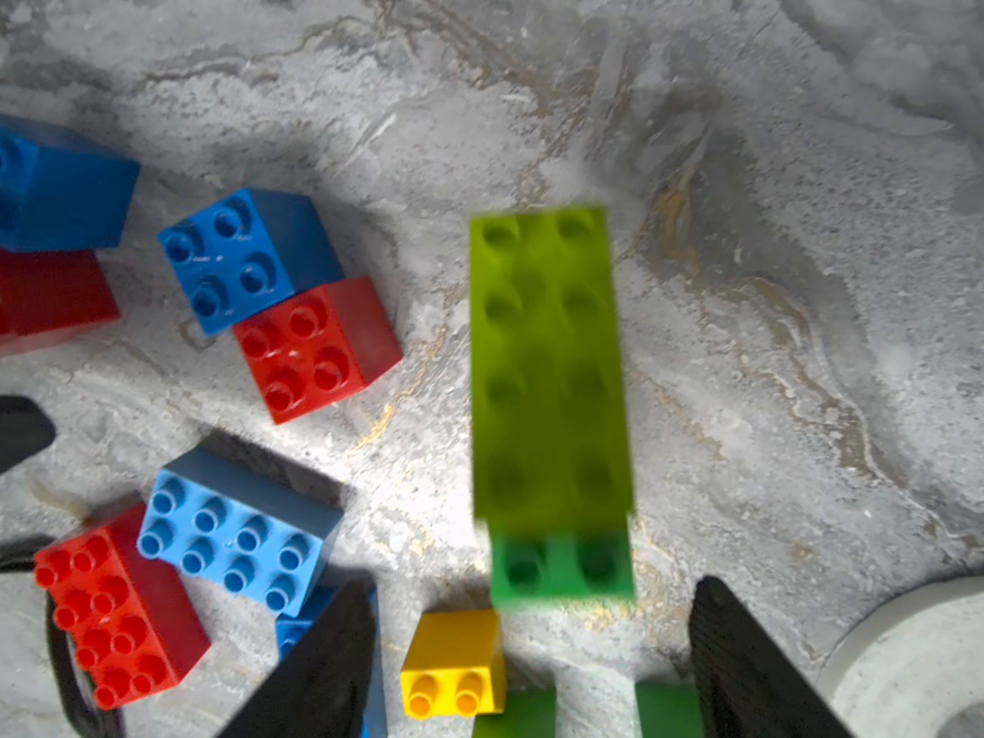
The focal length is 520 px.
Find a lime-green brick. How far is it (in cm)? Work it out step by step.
Location: (551, 444)
Edge pixels: (473, 378), (621, 366)
Apparent size = √((621 − 473)² + (378 − 366)²) = 148 px
Physical size ≈ 3.1 cm
Distance from the camera = focal length × physical size / apparent size = 520 × 3.1 / 148 = 10.9 cm
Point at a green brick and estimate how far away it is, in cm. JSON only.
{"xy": [514, 737], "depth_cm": 19.0}
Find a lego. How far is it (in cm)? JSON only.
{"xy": [252, 254], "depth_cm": 15.2}
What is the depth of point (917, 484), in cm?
19.0
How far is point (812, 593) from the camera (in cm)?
19.8
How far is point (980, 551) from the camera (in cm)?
19.2
